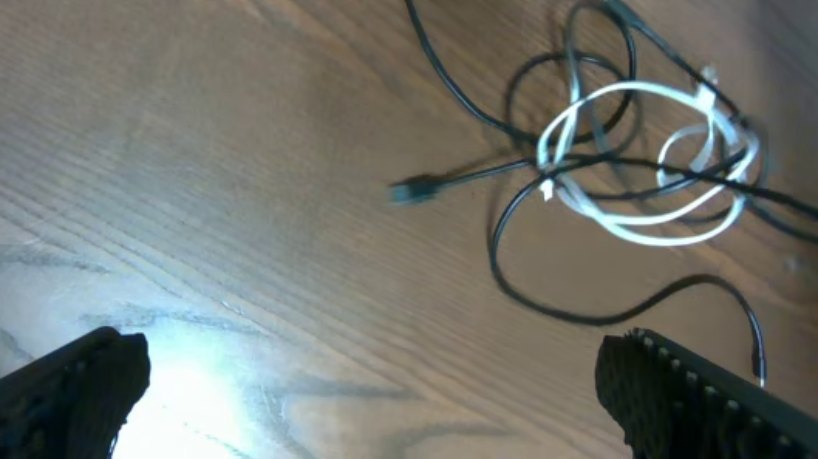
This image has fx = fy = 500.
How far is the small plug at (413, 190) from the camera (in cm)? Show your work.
Actual size: about 3.5 cm
Edge pixels: (392, 197), (439, 182)
Size in pixels = sqrt((439 - 392)^2 + (197 - 182)^2) = 49 px
Depth = focal length * actual size / size in pixels = 500 * 3.5 / 49 = 35.7 cm
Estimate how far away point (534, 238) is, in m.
0.373
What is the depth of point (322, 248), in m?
0.334
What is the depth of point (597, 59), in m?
0.383
